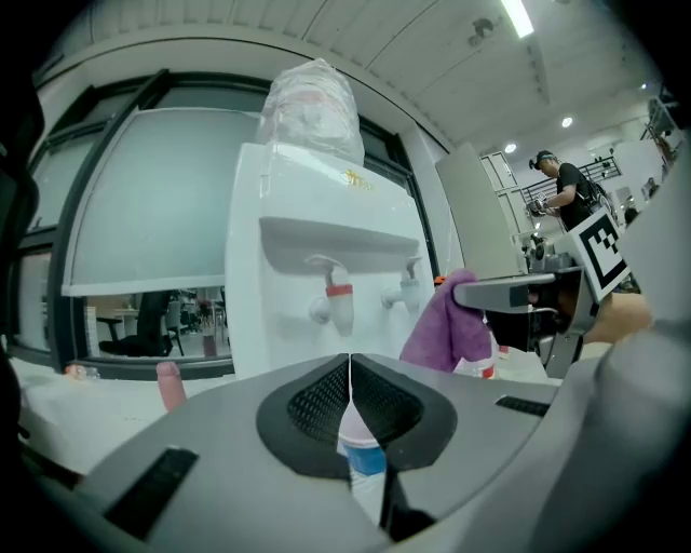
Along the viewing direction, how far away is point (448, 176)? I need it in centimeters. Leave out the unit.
124.5

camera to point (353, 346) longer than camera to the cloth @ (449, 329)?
yes

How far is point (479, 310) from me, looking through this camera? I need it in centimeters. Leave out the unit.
14.4

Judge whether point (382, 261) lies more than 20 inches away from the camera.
no

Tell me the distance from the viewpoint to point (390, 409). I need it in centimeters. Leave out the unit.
6.4

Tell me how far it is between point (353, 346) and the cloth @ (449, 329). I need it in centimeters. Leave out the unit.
11.7

